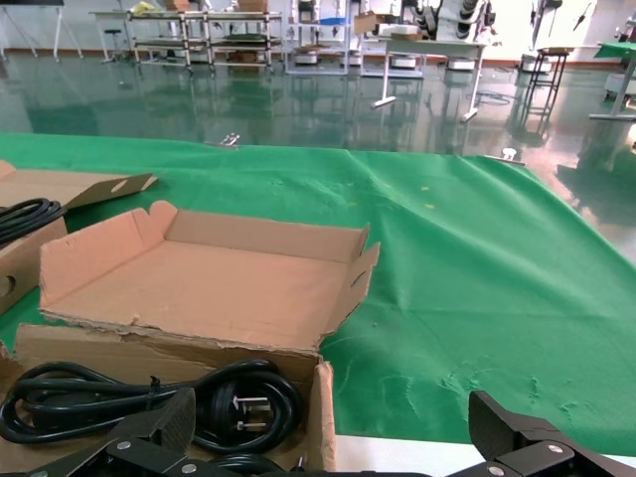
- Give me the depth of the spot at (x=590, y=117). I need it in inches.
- Approx. 133.3 inches.
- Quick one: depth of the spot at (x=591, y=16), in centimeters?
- Approx. 433.8 centimeters.
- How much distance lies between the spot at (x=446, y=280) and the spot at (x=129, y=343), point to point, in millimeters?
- Approx. 296 millimeters.
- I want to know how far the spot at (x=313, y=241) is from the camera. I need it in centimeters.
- Approx. 44.2 centimeters.
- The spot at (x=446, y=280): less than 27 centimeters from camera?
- No.
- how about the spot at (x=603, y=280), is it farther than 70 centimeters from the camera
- No.
